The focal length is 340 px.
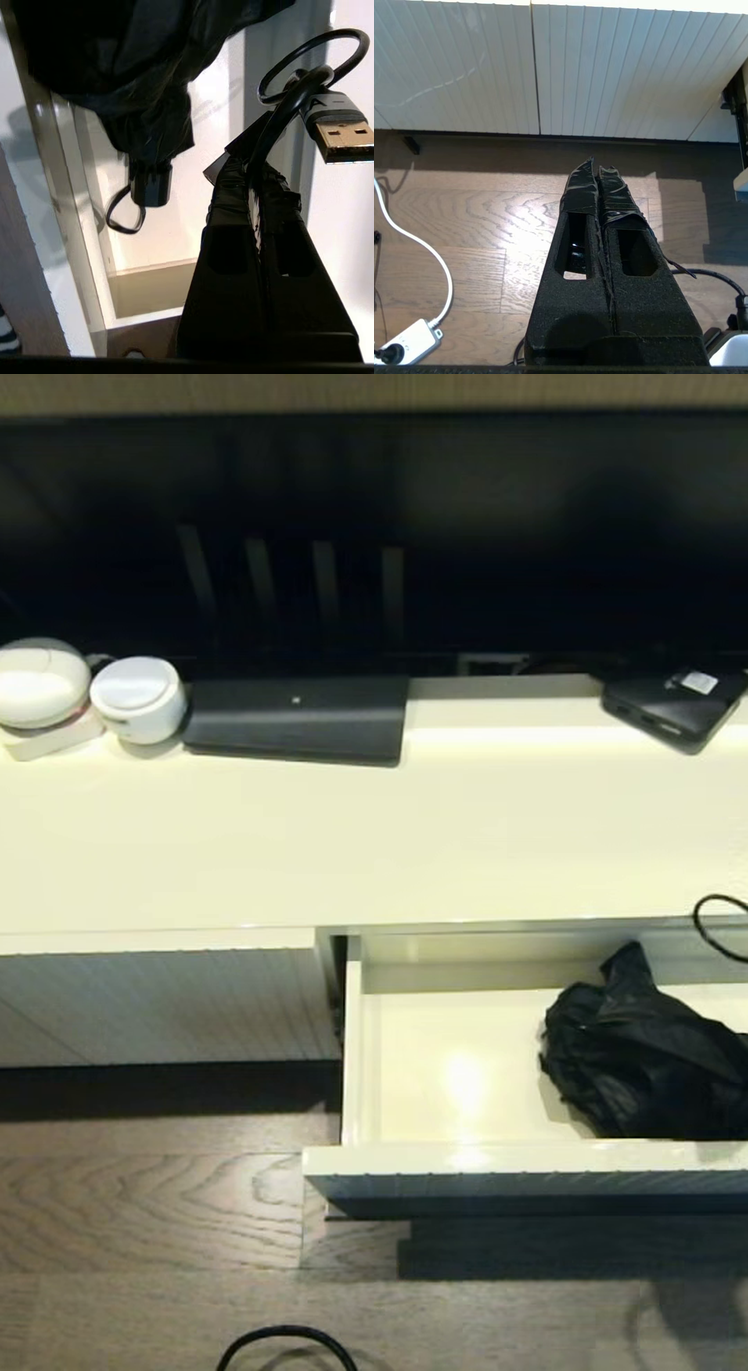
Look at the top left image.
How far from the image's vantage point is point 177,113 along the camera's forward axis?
0.902ft

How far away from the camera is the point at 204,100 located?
0.320 metres

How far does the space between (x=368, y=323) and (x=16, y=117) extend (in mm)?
373

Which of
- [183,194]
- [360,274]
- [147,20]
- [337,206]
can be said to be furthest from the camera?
[183,194]

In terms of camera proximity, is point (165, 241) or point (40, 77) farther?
point (165, 241)

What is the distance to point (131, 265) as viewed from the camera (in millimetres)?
401

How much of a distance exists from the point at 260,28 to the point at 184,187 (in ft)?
0.561

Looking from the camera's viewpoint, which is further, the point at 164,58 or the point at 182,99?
the point at 182,99

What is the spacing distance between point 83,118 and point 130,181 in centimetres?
7.2

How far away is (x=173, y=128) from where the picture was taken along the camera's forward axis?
0.280 meters

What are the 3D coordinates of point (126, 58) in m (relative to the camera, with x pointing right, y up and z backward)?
(-0.037, 0.080, -0.212)

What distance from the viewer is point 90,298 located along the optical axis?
298 millimetres

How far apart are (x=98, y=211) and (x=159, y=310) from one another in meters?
0.127

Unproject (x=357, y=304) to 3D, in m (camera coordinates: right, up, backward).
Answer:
(0.170, -0.117, -0.317)

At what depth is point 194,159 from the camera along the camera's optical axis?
34.8 centimetres

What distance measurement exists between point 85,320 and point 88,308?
17mm

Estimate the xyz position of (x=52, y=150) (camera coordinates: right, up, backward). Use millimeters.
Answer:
(-90, 24, -233)

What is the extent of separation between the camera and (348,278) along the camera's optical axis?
29.3 centimetres

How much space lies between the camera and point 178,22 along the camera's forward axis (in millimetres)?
202

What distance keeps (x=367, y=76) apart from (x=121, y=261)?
1.031ft

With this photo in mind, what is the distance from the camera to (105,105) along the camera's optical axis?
20.5cm

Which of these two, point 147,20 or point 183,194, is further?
point 183,194

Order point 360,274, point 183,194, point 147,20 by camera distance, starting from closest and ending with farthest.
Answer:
point 147,20, point 360,274, point 183,194
